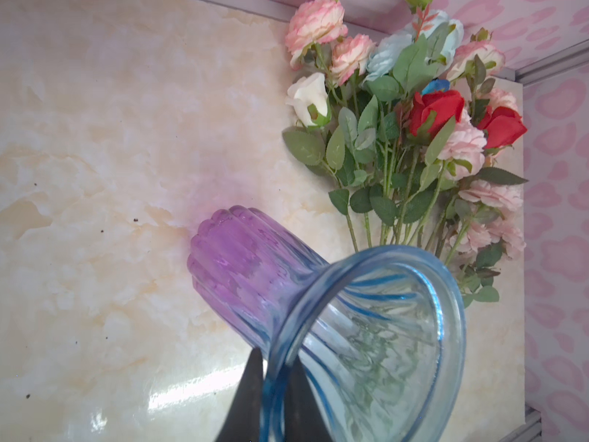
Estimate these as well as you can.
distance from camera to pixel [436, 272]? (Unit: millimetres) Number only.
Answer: 112
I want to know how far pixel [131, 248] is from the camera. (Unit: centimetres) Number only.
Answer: 24.1
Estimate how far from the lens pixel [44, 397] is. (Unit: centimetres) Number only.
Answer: 20.9
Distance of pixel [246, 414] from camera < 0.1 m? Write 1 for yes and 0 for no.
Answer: 1
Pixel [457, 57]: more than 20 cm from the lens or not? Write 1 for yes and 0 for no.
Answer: 1
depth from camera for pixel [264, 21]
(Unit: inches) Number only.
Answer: 12.0
